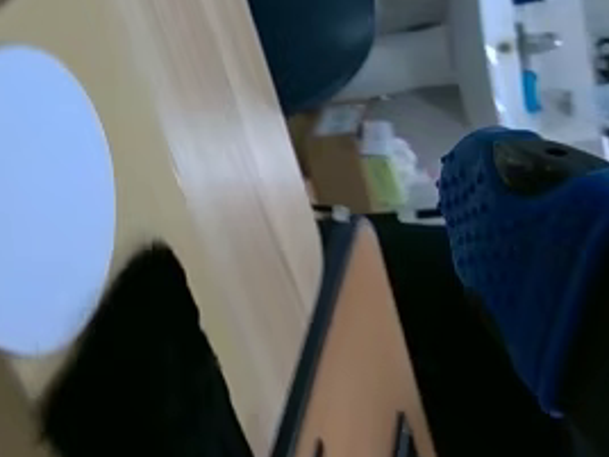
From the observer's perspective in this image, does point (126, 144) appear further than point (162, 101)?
No

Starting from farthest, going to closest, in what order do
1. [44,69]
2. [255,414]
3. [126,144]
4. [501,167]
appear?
[255,414] → [126,144] → [44,69] → [501,167]

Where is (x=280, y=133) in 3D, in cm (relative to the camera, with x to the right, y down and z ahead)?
(-1.9, -7.1, 66.4)

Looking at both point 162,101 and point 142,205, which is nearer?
point 142,205

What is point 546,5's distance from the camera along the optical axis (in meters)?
2.703

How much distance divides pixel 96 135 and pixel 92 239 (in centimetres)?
2.7

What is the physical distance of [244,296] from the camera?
1.898 feet

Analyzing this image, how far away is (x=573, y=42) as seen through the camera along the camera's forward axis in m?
2.686

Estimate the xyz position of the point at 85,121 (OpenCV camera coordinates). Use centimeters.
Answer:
(-5.5, -2.7, 21.8)

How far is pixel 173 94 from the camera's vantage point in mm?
499

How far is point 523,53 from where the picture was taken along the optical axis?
2670mm

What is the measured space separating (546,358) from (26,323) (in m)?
0.125

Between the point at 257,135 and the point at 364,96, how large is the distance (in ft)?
6.594

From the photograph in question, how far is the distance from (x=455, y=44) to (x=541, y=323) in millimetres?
2307

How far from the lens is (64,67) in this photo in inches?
8.36

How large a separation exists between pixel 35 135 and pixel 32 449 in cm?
7.3

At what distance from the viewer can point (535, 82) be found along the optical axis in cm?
269.6

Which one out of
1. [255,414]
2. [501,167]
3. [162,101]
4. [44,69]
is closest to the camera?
[501,167]

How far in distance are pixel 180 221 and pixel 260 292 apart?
1.117ft

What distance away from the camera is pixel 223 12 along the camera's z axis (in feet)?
1.893

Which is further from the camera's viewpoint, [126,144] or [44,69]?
[126,144]

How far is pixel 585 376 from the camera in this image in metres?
0.100

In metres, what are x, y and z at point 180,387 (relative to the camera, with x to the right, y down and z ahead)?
(-0.034, 0.042, 0.241)
